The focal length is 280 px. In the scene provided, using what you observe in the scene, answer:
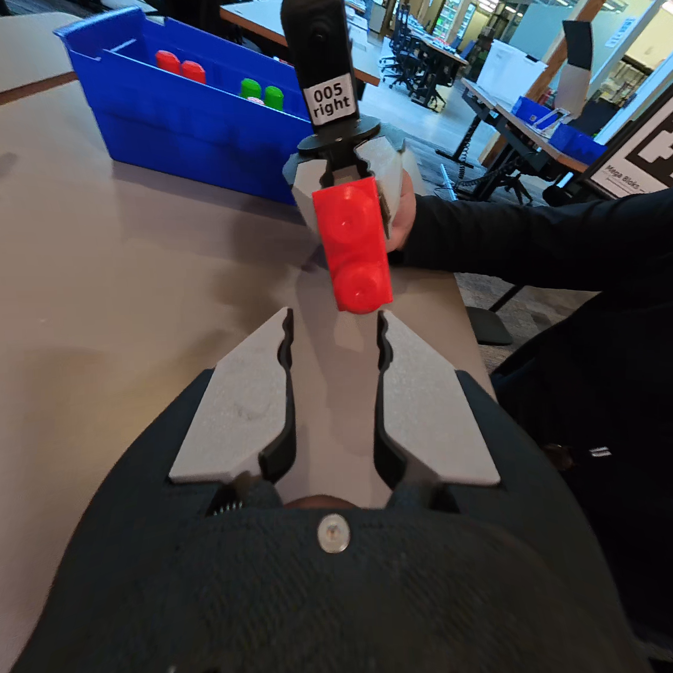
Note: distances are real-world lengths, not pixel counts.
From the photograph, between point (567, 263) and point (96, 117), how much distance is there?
560mm

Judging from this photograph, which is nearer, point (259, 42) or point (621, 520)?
point (621, 520)

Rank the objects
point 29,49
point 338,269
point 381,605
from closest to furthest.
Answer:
point 381,605, point 338,269, point 29,49

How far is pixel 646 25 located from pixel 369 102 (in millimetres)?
3328

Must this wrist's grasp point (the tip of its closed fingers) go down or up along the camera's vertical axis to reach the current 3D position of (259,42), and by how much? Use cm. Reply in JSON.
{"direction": "up", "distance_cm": 148.3}

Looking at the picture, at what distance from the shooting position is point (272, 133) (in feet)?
0.999

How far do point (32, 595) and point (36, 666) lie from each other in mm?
143

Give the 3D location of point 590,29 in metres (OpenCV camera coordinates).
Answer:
(1.362, -1.647, 1.514)

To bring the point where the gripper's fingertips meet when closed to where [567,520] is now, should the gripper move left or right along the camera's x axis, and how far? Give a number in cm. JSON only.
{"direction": "right", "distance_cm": 4.5}

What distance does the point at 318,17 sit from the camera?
193mm

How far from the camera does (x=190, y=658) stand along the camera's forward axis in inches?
1.47

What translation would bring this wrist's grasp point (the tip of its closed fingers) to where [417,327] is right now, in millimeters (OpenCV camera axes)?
(91, 5, 161)

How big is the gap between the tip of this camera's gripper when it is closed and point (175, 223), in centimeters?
24.2

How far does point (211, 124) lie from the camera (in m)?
0.294

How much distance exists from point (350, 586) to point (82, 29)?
461 mm

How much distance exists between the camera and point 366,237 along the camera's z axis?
12.7 centimetres

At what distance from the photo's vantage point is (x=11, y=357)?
0.579 feet

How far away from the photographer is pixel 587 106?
8.757 feet

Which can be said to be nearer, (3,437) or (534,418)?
(3,437)

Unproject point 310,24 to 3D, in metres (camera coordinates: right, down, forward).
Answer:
(-0.018, -0.216, 0.196)

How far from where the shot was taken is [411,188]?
0.274m

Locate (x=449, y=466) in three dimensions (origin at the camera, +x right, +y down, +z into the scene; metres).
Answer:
(0.026, 0.030, 0.065)

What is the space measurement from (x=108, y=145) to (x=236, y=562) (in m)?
0.430

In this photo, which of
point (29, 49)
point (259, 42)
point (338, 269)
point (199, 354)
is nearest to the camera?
point (338, 269)

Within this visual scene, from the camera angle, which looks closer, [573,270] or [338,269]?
[338,269]

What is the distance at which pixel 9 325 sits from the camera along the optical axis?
0.615ft

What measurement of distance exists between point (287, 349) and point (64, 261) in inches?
9.60
